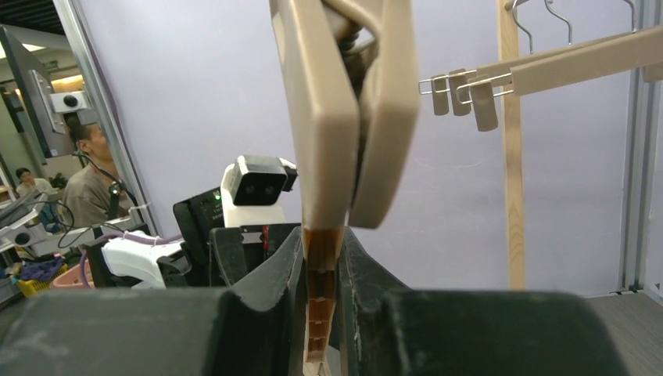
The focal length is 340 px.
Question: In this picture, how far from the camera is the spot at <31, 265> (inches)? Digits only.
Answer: 122.7

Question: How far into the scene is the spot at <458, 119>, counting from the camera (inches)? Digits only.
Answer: 26.1

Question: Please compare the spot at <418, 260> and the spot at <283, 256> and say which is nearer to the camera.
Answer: spot at <283, 256>

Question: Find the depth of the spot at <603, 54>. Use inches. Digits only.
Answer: 11.7

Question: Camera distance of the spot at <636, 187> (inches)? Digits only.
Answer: 25.9

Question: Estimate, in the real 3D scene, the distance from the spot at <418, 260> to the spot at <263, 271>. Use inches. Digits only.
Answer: 28.1

